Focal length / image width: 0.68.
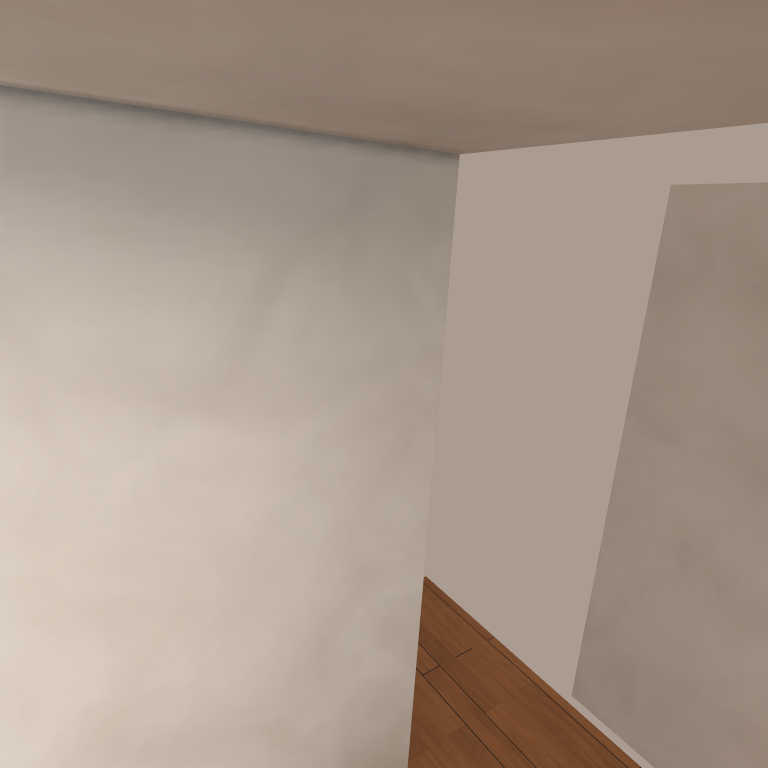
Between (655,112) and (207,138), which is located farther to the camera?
(207,138)

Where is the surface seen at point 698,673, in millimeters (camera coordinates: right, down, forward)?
(1398, 1287, 2373)

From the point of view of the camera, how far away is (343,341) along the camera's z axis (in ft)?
4.620

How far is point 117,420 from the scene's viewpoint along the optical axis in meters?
1.143

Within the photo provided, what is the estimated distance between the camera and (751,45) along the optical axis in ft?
1.738

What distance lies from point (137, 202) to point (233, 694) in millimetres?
1328

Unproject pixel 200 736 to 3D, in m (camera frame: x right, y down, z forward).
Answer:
(-0.514, 0.987, 1.495)

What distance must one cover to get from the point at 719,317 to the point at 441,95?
1823 millimetres

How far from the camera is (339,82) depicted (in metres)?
0.758

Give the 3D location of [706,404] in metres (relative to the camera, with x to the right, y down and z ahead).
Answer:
(1.331, 0.085, 2.204)

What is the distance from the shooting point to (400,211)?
1399 millimetres

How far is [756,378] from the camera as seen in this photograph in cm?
204.1

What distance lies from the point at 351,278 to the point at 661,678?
246.0cm

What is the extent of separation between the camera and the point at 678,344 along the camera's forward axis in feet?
7.442

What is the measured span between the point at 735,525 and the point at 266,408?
198.0 cm

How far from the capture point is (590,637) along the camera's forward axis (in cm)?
284.0

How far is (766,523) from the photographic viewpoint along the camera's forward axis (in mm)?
2074

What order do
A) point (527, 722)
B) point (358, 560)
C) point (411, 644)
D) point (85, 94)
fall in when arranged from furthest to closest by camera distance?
point (527, 722) → point (411, 644) → point (358, 560) → point (85, 94)

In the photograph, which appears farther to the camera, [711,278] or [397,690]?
[711,278]

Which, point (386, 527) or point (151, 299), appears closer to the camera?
point (151, 299)

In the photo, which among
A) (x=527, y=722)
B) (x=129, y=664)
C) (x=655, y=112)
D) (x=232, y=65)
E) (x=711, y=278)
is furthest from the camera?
(x=527, y=722)

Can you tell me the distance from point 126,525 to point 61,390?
34.7 centimetres

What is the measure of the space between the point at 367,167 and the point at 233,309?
1.577ft
